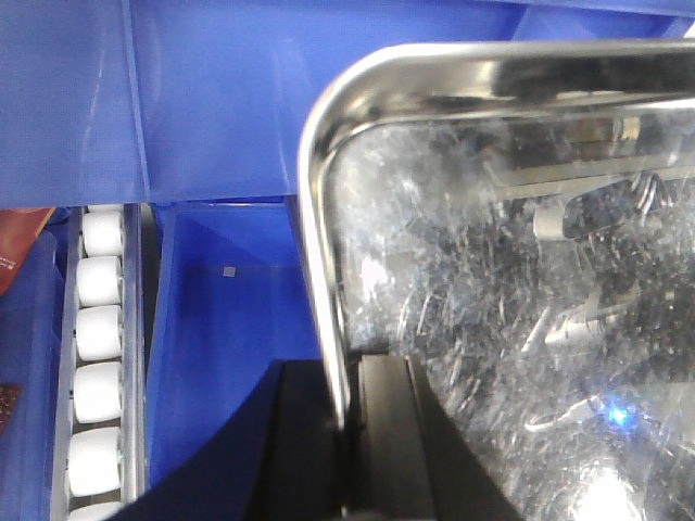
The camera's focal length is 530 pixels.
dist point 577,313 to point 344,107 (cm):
9
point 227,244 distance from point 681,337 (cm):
78
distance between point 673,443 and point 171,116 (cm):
26
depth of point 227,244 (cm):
89
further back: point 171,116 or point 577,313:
point 171,116
